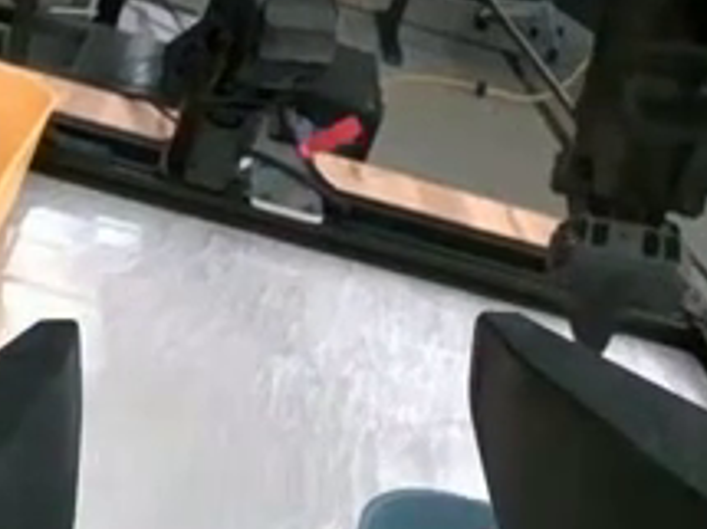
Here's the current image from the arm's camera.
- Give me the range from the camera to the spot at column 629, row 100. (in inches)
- 18.7 in.
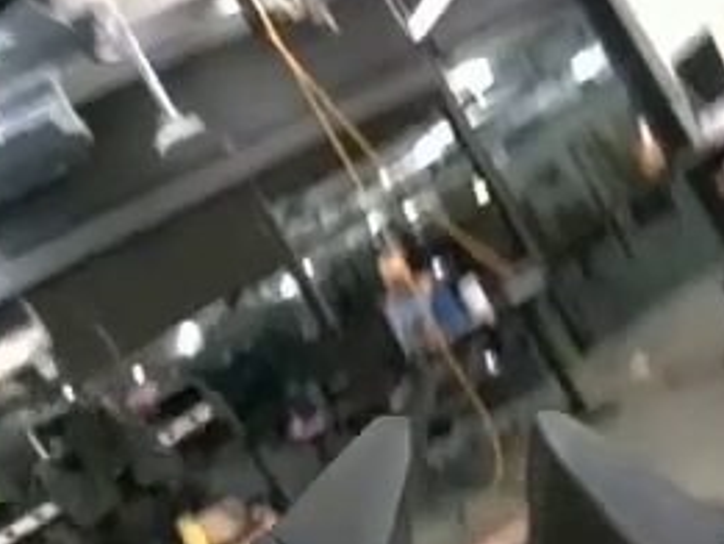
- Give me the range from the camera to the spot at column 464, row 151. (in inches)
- 182.6 in.
